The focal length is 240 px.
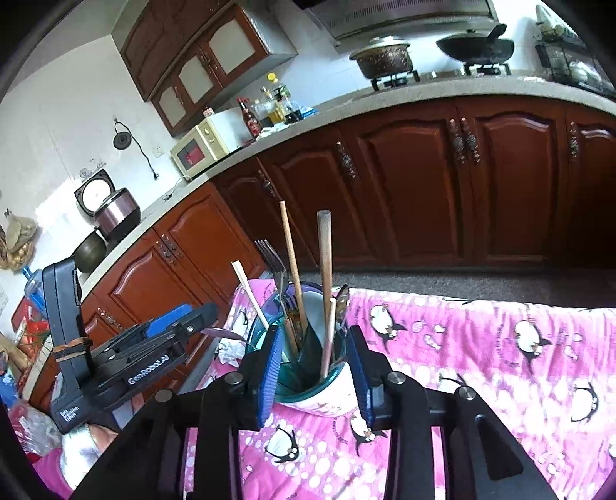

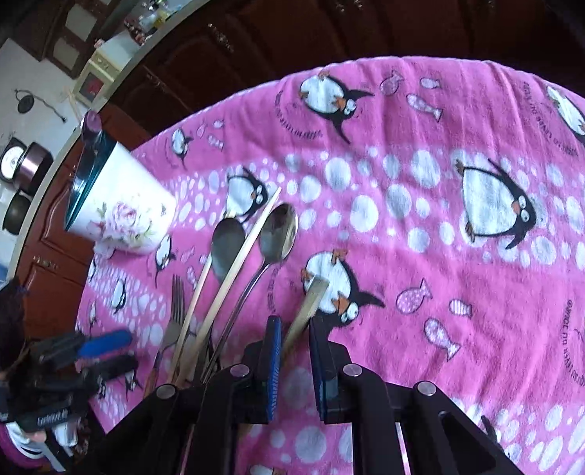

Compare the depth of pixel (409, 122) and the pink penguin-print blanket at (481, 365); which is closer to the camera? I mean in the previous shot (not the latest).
That would be the pink penguin-print blanket at (481, 365).
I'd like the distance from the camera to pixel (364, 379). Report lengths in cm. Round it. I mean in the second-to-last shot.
Roughly 8 cm from the viewpoint.
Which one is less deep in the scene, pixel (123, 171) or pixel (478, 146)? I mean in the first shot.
Pixel (478, 146).
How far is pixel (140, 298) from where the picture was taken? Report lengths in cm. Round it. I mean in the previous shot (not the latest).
Around 89 cm.
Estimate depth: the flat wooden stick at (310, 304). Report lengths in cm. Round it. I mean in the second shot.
Somewhere near 13 cm.
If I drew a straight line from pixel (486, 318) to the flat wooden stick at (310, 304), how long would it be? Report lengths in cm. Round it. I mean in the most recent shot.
Looks like 10 cm.
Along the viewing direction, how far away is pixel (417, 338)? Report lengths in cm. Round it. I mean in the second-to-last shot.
26 cm, roughly.
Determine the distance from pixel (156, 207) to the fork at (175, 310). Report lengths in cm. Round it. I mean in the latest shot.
The distance is about 13 cm.
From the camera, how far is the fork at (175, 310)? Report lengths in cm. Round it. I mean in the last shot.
19 cm, roughly.
